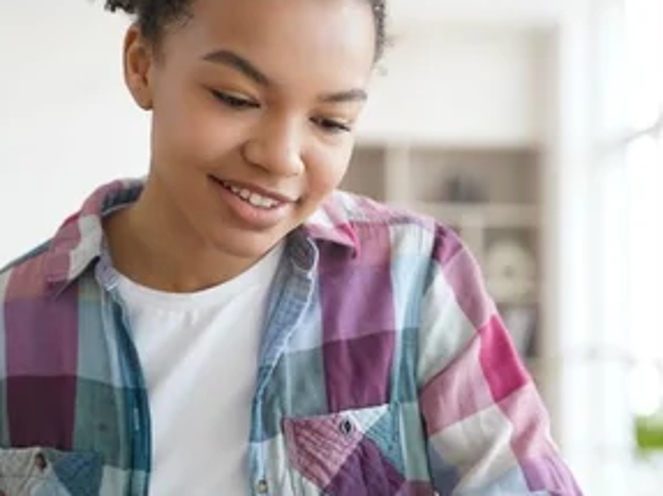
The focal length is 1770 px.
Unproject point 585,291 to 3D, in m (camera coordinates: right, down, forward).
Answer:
(1.25, 0.22, 8.69)

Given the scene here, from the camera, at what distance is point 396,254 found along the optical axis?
162 cm

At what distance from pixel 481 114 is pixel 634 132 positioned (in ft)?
3.35

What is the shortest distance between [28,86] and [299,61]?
7356 mm

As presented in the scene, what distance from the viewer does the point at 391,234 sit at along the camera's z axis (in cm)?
164

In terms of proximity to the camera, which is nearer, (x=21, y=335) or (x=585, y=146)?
(x=21, y=335)

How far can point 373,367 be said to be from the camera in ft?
5.20

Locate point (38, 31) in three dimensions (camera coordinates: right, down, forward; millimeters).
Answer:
(-1420, -1051, 8641)

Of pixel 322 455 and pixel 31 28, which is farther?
pixel 31 28

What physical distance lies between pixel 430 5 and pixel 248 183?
7031 mm

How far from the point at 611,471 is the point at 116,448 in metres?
7.01

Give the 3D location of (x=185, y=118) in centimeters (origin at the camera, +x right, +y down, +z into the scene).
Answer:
(-12, -11, 148)

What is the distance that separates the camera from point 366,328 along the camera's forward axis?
159cm

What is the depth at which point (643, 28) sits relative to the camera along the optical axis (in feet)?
26.0

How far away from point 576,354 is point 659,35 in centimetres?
173

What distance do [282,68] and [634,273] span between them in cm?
693

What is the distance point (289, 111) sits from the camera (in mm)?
1436

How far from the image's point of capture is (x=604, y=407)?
847 centimetres

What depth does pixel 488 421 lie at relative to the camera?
60.2 inches

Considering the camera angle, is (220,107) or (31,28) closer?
(220,107)

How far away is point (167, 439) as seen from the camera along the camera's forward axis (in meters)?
1.60
